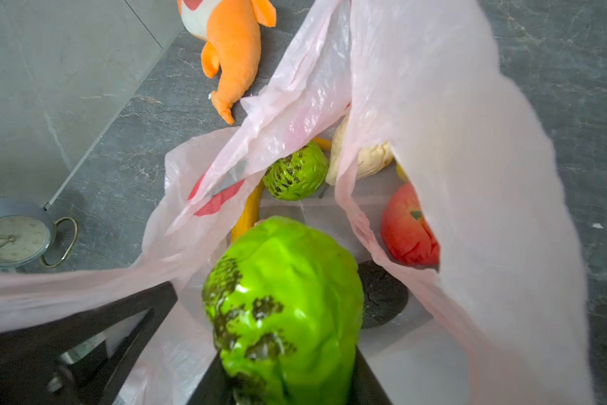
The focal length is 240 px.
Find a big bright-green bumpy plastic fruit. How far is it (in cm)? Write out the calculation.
Pixel: (283, 299)
Edges: (214, 345), (363, 304)
Size in pixels = √((363 - 214)² + (345 - 304)²) = 155 px
Physical size ≈ 4.8 cm
Distance from the camera = focal length · physical size / size in pixels = 240 · 4.8 / 155 = 7.4 cm
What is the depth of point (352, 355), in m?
0.075
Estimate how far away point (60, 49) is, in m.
0.394
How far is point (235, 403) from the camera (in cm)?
7.9
